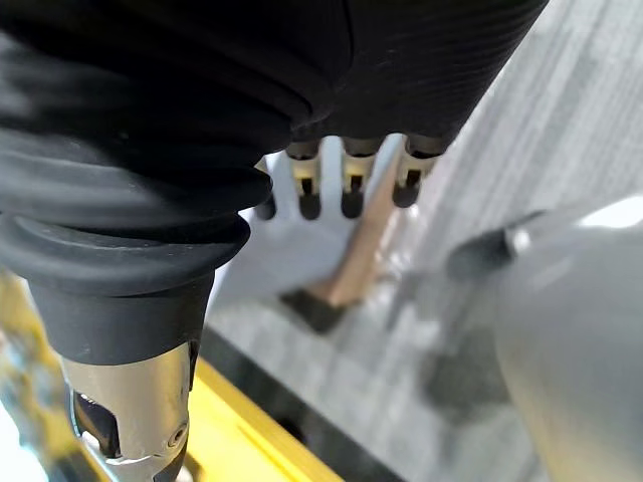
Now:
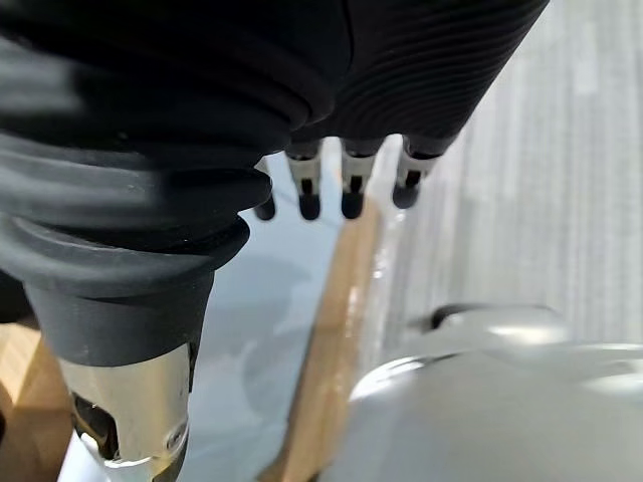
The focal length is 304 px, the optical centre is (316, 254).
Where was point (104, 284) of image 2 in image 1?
on the gripper
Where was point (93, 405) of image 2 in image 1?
on the gripper
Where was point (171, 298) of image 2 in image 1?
on the gripper
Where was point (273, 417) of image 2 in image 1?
[342, 250]
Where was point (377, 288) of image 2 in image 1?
[448, 159]
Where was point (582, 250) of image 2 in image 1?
out of view
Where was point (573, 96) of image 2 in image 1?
out of view
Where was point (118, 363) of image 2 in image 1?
on the gripper
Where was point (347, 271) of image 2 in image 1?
hidden
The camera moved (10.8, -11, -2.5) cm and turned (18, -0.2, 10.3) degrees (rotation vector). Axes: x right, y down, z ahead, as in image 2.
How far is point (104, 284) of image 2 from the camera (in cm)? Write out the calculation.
In image 1: it moves with the camera, so can't triangulate
Depth by eye ≈ 5.1 cm
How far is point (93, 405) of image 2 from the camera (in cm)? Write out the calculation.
In image 1: it moves with the camera, so can't triangulate
Depth by eye ≈ 6.6 cm
